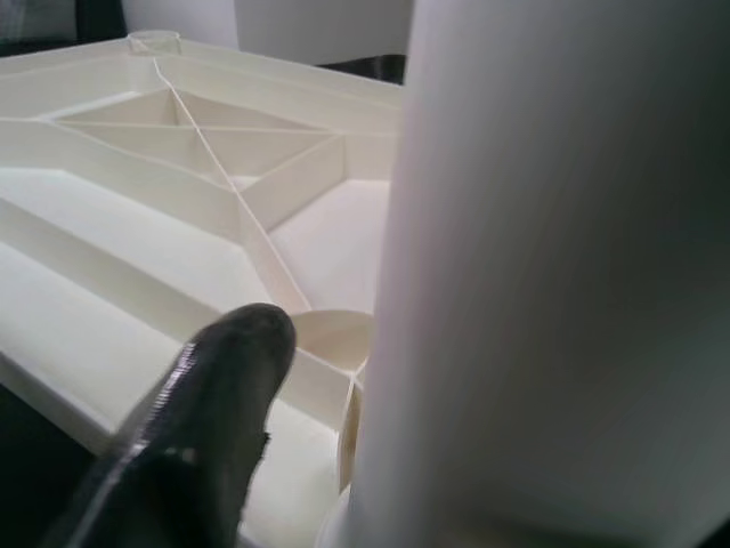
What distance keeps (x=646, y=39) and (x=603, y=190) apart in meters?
0.014

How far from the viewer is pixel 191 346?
0.078 meters

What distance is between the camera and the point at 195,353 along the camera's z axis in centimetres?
7.3

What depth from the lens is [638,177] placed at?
0.045 metres

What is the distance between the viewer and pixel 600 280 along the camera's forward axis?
0.163ft

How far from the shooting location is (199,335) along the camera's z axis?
0.082 meters

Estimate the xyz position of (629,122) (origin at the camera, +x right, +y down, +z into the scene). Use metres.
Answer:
(0.025, -0.014, 0.043)

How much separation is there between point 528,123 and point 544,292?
19 millimetres

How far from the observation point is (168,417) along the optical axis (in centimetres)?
6.1

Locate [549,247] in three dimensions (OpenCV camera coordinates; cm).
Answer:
(1.9, -0.2, 4.9)

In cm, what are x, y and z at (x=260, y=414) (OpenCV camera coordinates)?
(-1.7, 2.4, 7.5)

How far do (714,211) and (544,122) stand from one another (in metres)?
0.019

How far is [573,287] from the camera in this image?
0.050 meters

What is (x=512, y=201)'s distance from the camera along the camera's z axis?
4.5 cm

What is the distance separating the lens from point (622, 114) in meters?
0.043

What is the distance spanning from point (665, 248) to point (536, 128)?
0.019m
